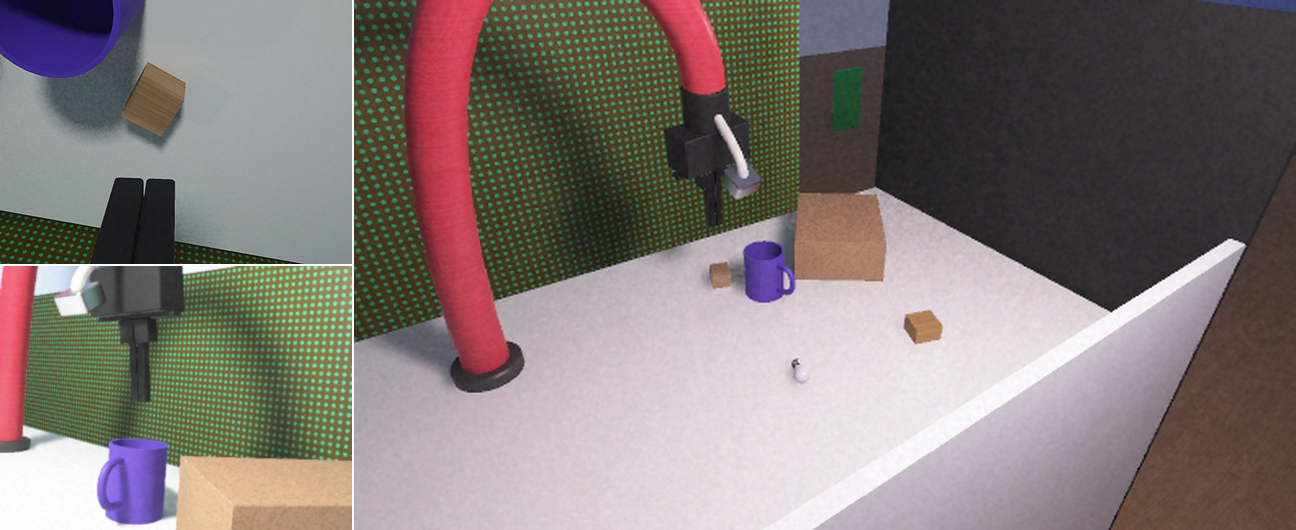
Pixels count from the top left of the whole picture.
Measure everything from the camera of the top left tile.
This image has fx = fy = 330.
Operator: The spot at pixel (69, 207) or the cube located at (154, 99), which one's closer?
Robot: cube located at (154, 99)
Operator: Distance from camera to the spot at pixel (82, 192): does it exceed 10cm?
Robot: Yes
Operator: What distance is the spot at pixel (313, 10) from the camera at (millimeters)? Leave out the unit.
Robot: 216
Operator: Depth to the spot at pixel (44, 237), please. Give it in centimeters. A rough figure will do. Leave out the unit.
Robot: 72
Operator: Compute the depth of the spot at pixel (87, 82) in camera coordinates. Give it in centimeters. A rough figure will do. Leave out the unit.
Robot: 25
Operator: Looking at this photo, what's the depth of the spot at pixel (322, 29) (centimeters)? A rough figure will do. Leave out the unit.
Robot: 22
